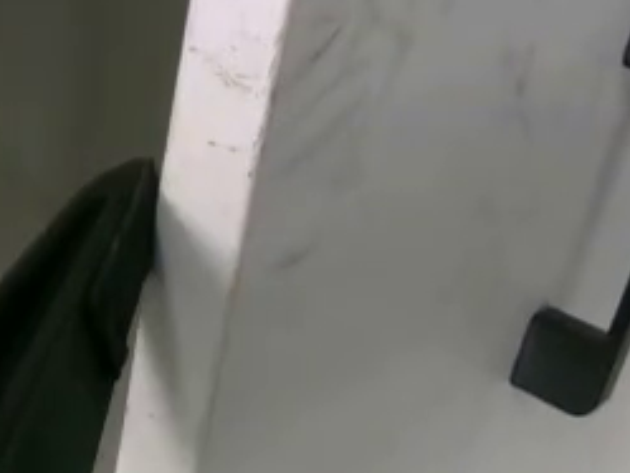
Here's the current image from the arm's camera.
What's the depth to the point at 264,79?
I'd estimate 10.4 centimeters.

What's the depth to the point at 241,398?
I'd estimate 12.1 centimeters.

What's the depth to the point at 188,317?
I'd estimate 11.4 centimeters.

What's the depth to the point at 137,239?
I'd estimate 11.2 centimeters.

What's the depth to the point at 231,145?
I'd estimate 10.6 centimeters.

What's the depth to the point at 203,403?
I'd estimate 11.6 centimeters.

